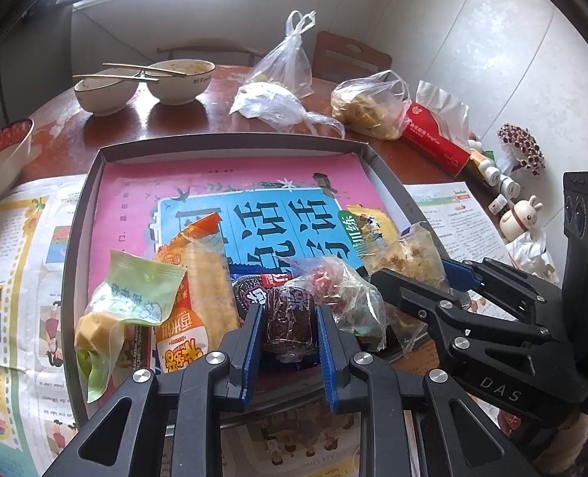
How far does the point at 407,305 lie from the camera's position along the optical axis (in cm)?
11.5

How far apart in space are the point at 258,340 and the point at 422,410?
0.231 feet

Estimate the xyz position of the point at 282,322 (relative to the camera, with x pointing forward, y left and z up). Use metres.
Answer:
(0.105, 0.005, -0.037)

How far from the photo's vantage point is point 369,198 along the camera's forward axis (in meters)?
0.261

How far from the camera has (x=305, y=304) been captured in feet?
0.359

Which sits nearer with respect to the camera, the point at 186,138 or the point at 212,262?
the point at 212,262

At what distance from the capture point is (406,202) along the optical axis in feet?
0.814

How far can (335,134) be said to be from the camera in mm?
298

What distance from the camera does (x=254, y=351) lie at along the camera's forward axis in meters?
0.086

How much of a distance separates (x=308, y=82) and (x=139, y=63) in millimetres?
973

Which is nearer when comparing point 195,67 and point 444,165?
point 195,67

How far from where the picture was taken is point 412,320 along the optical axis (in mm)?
136

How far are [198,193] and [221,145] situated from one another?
0.197 feet

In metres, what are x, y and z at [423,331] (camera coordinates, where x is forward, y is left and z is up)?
(0.150, -0.093, -0.066)

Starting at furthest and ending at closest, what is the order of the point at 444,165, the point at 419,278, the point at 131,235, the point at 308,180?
the point at 444,165
the point at 308,180
the point at 131,235
the point at 419,278

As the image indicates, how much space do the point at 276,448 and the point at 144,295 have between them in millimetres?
123

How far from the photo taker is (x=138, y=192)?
0.182 m
